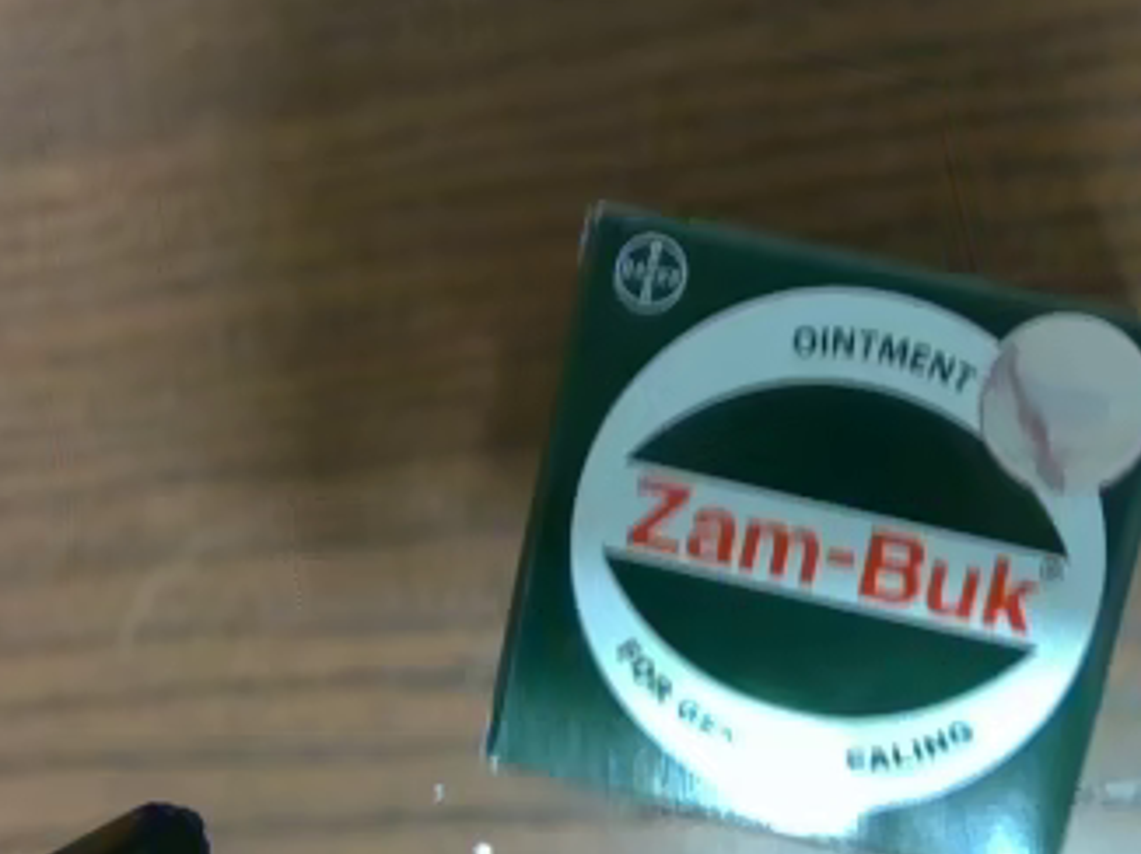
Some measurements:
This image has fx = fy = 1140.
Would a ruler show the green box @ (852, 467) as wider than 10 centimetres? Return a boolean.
false
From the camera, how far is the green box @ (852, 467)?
4.6 inches
